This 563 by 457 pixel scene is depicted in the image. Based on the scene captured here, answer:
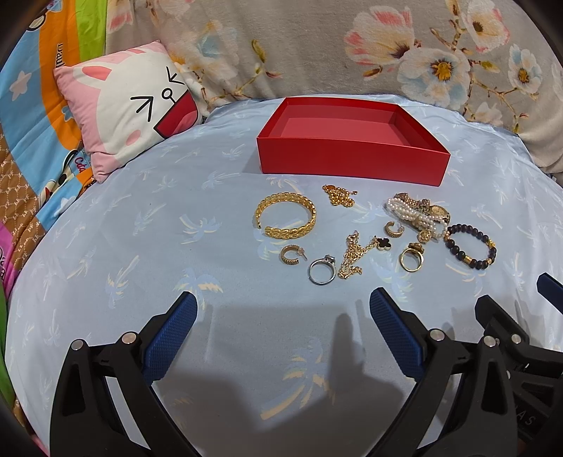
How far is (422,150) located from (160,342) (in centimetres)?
28.2

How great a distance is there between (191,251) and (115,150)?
0.376 metres

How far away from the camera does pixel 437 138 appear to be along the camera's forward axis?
334 millimetres

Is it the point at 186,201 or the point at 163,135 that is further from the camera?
the point at 163,135

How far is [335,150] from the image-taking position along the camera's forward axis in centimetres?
21.8

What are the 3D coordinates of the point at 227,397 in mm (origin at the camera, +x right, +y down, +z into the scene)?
(-32, 101, 96)

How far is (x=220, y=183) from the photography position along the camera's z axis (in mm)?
261

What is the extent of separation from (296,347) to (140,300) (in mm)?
130

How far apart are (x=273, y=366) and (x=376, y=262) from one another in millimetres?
108

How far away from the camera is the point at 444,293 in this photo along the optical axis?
0.422 feet

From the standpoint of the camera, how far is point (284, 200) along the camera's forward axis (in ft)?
0.736

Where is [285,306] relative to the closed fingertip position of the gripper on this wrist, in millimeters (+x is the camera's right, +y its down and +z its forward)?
(3, 18, 10)

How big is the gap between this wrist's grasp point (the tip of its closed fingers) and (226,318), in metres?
0.047

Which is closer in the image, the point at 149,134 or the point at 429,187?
the point at 429,187

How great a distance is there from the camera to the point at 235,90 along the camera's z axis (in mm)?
521

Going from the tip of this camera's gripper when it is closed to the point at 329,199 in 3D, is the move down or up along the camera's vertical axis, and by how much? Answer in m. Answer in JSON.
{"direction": "up", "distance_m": 0.064}

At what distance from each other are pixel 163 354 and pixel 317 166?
9.12 inches

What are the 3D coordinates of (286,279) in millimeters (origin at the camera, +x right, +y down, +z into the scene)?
(3, 38, 156)

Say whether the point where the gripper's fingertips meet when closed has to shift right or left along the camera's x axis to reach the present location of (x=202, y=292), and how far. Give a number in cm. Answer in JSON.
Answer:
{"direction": "left", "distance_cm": 6.0}

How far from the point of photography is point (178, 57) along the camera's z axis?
0.451 metres

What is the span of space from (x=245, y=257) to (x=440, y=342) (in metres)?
0.149

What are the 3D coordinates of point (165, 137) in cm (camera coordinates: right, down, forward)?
(-29.1, -22.5, 44.9)

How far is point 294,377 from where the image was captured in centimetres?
10.5

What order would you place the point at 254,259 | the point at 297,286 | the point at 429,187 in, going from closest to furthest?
1. the point at 297,286
2. the point at 254,259
3. the point at 429,187

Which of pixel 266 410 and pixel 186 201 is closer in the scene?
pixel 266 410

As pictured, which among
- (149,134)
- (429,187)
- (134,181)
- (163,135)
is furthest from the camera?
(163,135)

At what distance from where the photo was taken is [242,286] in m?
0.154
